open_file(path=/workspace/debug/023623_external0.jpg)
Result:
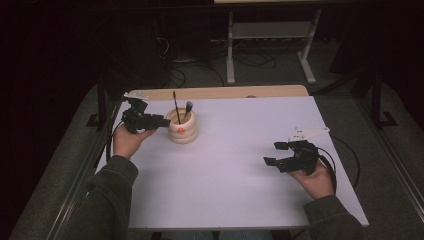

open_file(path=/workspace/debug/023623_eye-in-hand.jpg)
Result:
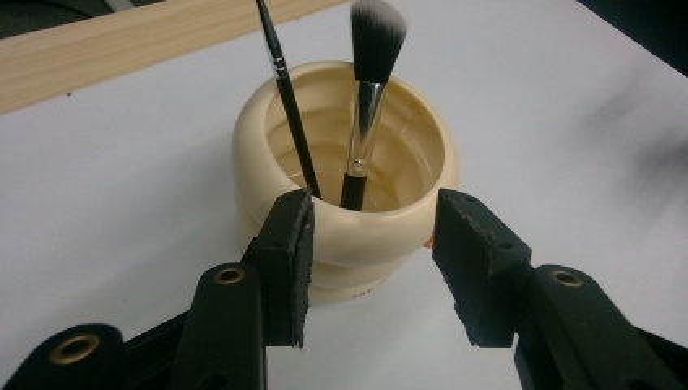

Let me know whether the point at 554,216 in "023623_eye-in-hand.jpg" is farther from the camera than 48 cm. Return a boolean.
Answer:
false
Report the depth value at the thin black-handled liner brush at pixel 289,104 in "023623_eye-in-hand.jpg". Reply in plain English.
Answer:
The thin black-handled liner brush at pixel 289,104 in "023623_eye-in-hand.jpg" sits 15.6 cm from the camera.
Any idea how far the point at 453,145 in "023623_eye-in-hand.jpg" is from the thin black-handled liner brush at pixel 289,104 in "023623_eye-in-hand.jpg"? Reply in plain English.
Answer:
The direct distance between the point at 453,145 in "023623_eye-in-hand.jpg" and the thin black-handled liner brush at pixel 289,104 in "023623_eye-in-hand.jpg" works out to 7.6 cm.
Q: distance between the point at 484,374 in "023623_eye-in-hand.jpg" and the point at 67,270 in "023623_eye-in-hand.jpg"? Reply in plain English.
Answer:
The Euclidean distance from the point at 484,374 in "023623_eye-in-hand.jpg" to the point at 67,270 in "023623_eye-in-hand.jpg" measures 24.4 cm.
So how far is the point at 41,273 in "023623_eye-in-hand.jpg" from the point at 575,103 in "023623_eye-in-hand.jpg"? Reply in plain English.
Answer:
Between the point at 41,273 in "023623_eye-in-hand.jpg" and the point at 575,103 in "023623_eye-in-hand.jpg", the distance is 46.8 cm.
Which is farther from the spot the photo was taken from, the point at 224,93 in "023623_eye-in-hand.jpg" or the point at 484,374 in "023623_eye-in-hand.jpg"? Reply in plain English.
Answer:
Between the point at 224,93 in "023623_eye-in-hand.jpg" and the point at 484,374 in "023623_eye-in-hand.jpg", the object deeper in the scene is the point at 224,93 in "023623_eye-in-hand.jpg".
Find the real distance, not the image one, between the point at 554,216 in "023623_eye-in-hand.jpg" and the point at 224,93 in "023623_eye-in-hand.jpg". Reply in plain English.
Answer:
The point at 554,216 in "023623_eye-in-hand.jpg" and the point at 224,93 in "023623_eye-in-hand.jpg" sit about 28.1 cm from each other.
